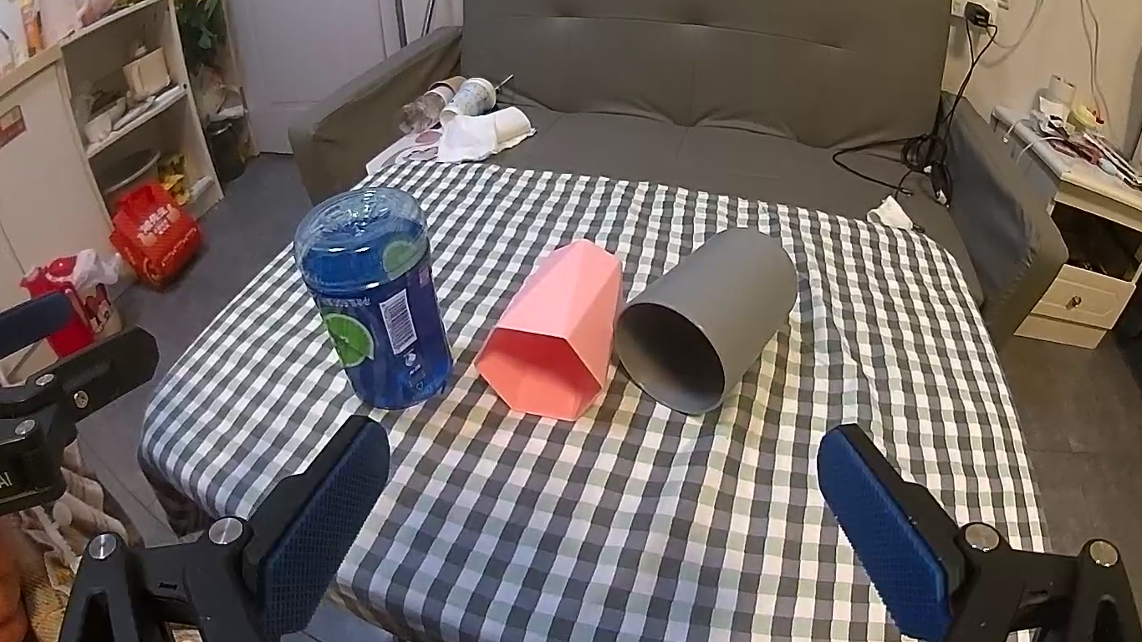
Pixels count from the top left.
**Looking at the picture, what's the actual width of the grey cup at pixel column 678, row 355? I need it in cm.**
6.5 cm

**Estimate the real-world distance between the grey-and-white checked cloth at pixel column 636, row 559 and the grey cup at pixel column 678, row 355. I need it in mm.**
124 mm

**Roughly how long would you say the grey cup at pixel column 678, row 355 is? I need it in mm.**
115 mm

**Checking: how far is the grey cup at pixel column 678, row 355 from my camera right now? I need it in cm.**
29.6 cm

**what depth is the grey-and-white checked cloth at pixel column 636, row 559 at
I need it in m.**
0.205 m

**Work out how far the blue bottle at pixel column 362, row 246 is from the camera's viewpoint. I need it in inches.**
8.7 in

